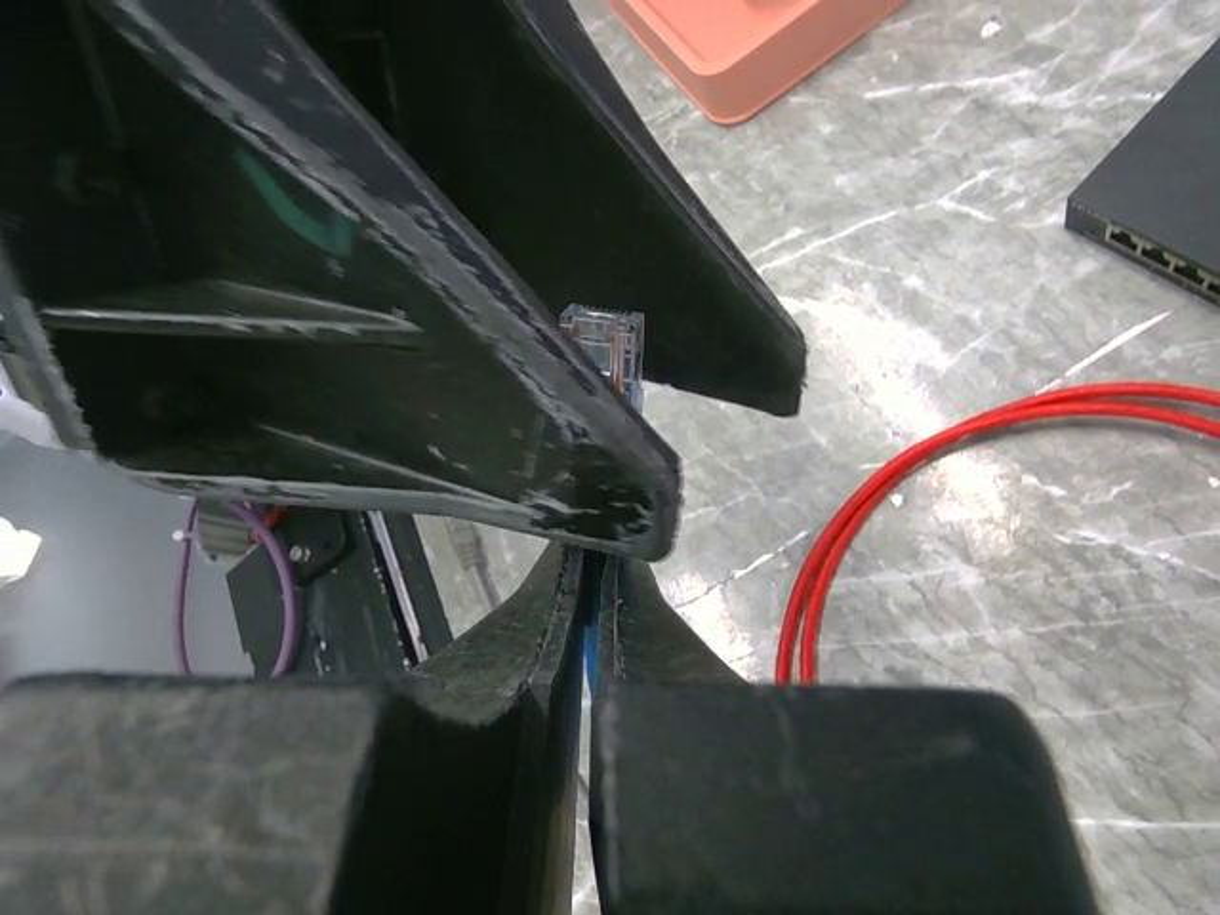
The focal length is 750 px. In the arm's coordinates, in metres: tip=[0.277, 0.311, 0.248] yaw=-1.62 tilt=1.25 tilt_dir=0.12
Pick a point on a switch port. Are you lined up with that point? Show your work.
Switch port: at (1144, 243)
Spot straight below the gripper: (597, 546)
Gap right in the picture ≈ 0.146 m
Gap up in the picture ≈ 0.157 m
Picture right, in the arm's axes = (cos(yaw), sin(yaw)) = (cos(-1.62), sin(-1.62)) = (-0.049, -0.999)
Picture up, in the arm's axes = (-sin(yaw), cos(yaw)) = (0.999, -0.049)
Move = gap right × picture right + gap up × picture up = 0.146 × (-0.049, -0.999) + 0.157 × (0.999, -0.049) = (0.150, -0.154) m
Goal = tip + move = (0.277, 0.311) + (0.150, -0.154) = (0.427, 0.157) m
Distance to move = √(0.150² + (-0.154)²) = 0.215 m
Lined up (within 0.02 m)? 0.215 ≥ 0.02, so no
